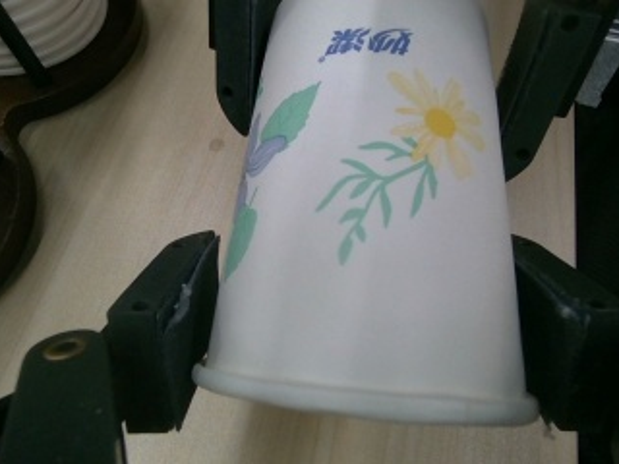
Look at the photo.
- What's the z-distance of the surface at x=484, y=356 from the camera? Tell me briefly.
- The surface at x=484, y=356 sits about 5.8 cm away.
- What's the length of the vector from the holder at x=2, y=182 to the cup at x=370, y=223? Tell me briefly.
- The distance is about 15.1 cm.
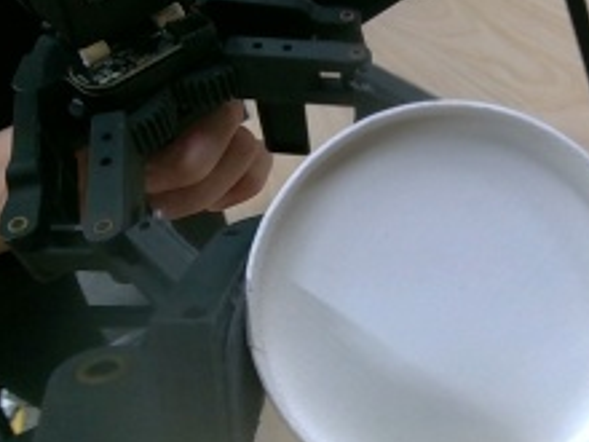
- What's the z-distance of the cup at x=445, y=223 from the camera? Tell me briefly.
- The cup at x=445, y=223 sits about 7.6 cm away.
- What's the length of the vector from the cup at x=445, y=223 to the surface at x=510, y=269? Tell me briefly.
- The distance is about 1.0 cm.
